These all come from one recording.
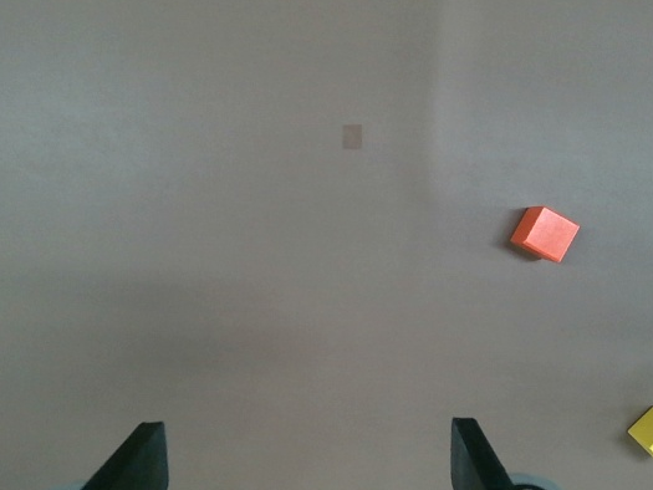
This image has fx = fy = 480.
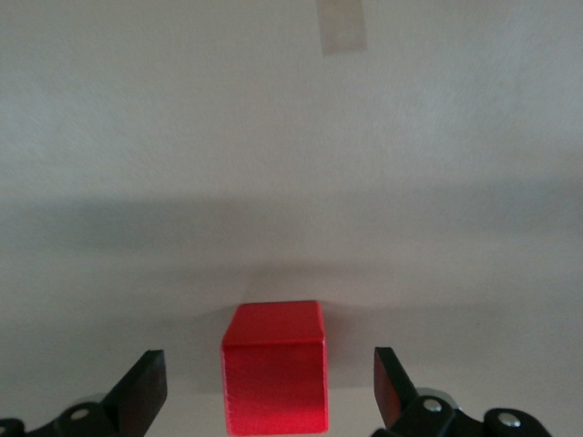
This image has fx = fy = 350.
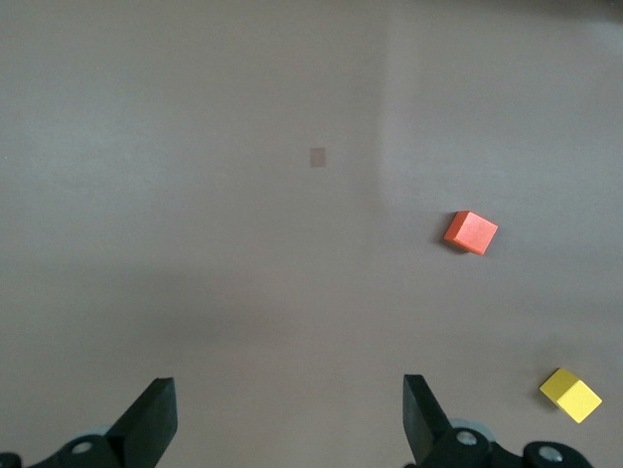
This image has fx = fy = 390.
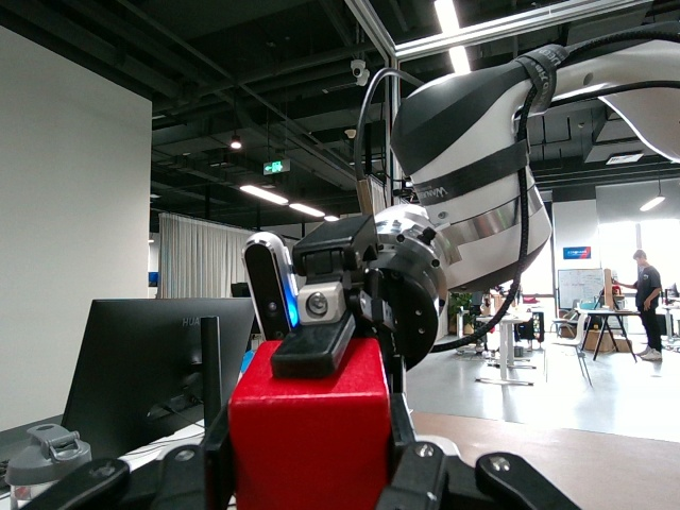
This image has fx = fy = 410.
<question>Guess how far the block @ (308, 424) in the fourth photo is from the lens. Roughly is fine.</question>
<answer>Close to 5 inches.</answer>
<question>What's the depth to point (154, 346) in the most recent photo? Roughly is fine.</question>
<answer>34 inches, roughly.</answer>
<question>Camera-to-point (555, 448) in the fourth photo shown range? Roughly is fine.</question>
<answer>I'd estimate 40 inches.</answer>
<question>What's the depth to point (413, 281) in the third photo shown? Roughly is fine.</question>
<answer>Somewhere near 24 inches.</answer>
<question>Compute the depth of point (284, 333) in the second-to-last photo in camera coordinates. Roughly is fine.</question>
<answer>The camera is 24 inches from point (284, 333) in the second-to-last photo.</answer>
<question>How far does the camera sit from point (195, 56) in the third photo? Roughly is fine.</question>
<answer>Close to 23 inches.</answer>
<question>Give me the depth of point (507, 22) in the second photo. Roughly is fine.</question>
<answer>Approximately 7 inches.</answer>
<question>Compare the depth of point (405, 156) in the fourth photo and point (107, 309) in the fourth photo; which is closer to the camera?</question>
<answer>The closer one is point (405, 156) in the fourth photo.</answer>
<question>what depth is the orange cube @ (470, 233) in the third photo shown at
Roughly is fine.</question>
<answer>22 inches, roughly.</answer>
